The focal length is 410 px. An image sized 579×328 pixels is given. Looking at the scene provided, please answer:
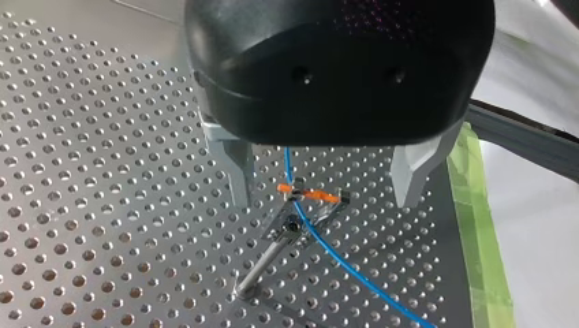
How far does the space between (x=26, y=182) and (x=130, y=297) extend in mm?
123

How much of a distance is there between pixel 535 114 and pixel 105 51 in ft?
1.95

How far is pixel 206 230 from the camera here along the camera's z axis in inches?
14.07

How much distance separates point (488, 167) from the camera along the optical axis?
0.52 metres

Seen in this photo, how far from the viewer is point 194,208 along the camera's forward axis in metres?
0.36

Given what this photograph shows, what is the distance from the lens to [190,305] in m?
0.32

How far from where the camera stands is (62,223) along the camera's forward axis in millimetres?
318

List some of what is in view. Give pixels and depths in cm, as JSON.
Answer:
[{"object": "green tape", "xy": [482, 239], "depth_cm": 46.0}, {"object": "table", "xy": [103, 137], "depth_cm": 36.6}]

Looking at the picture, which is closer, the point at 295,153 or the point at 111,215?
the point at 111,215

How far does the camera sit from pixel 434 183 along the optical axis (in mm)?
479

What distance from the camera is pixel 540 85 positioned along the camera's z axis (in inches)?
26.95

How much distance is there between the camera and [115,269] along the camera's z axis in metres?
0.31

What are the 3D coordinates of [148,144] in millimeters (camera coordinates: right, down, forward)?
(-133, -30, 379)

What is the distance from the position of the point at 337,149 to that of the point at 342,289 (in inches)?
6.09

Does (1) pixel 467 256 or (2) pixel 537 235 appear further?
(2) pixel 537 235

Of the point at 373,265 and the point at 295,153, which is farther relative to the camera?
the point at 295,153

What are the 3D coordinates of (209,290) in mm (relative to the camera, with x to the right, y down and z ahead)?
(-67, 90, 330)

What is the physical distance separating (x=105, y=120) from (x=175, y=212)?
10.7cm
